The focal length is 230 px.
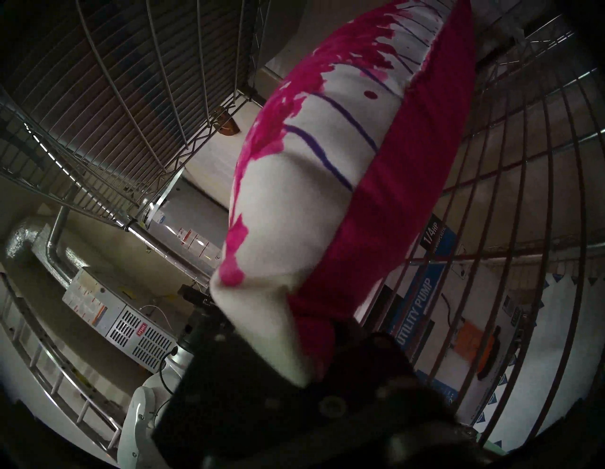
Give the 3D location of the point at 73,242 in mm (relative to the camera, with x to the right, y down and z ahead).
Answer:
(-2232, 137, 1899)

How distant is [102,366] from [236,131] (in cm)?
220.4

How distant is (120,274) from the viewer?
2159 millimetres

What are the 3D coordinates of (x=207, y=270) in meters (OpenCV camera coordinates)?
(-0.857, 0.378, 2.087)

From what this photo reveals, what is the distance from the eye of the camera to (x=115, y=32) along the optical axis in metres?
0.174

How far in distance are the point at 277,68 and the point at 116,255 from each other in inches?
104.66

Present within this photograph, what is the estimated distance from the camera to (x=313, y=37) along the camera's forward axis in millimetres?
508

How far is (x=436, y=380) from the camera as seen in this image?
28.7 centimetres

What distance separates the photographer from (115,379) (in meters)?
1.546

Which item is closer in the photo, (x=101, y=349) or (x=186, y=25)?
(x=186, y=25)

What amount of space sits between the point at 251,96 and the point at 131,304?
6.345 ft

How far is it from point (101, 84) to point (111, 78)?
0.55 inches

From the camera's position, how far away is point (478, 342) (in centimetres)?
31.5

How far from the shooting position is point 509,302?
34.1cm

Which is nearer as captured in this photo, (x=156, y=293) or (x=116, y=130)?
(x=116, y=130)

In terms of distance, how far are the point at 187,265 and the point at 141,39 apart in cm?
39.0

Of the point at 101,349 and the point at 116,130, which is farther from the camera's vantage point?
the point at 101,349

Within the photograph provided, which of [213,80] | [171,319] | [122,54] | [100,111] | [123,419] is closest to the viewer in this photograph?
[122,54]

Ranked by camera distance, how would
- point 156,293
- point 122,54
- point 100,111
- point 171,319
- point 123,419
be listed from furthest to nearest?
point 156,293
point 171,319
point 123,419
point 100,111
point 122,54

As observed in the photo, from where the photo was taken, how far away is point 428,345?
11.32 inches

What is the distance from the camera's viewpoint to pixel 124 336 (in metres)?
1.601

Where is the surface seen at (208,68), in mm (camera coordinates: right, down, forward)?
(-164, -290, 379)

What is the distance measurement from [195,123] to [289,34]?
31.7 centimetres
